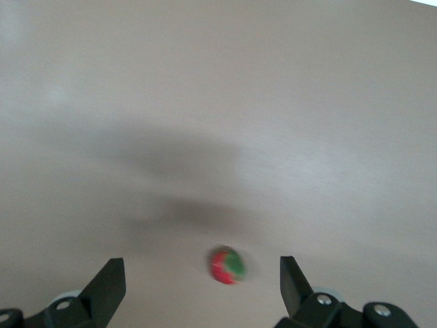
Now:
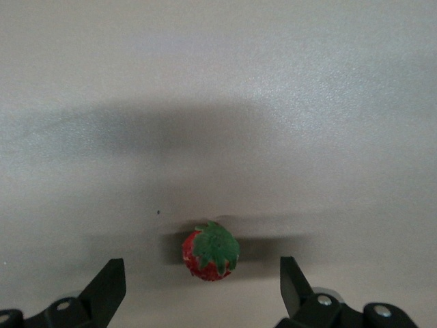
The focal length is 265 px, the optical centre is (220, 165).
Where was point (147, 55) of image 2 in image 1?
[238, 145]
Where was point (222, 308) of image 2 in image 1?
[217, 305]
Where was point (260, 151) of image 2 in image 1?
[277, 219]
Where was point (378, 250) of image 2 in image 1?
hidden
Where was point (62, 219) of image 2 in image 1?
[147, 212]
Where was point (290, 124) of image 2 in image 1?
[299, 211]
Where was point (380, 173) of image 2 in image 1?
[338, 258]
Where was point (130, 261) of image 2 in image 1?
[175, 253]
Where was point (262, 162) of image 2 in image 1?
[276, 226]
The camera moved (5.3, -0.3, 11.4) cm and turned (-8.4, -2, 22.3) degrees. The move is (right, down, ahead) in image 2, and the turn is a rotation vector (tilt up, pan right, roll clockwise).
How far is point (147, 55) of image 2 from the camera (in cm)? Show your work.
Match in image 1: (238, 145)
Lens distortion: small
Without the rotation = (238, 145) rotated by (8.4, 2, -22.3) degrees = (231, 99)
Parallax in x = 231 - 147 = 84 px
Pixels from centre = 231 - 220 = 11 px
Depth = (focal length * move right - pixels from centre * move ahead) / parallax = (265 * 5.3 - 11 * 11.4) / 84 = (1404.5 - 125.4) / 84 = 1279.1 / 84 = 15.2 cm
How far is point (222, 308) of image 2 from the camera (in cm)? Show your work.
Match in image 1: (217, 305)
Lens distortion: small
Without the rotation = (217, 305) rotated by (8.4, 2, -22.3) degrees = (269, 250)
Parallax in y = 250 - 308 = -58 px
Pixels from centre = 250 - 165 = 85 px
Depth = (focal length * move down - pixels from centre * move ahead) / parallax = (265 * (-0.3) - 85 * 11.4) / (-58) = (-79.5 - 969) / (-58) = -1048.5 / (-58) = 18.1 cm
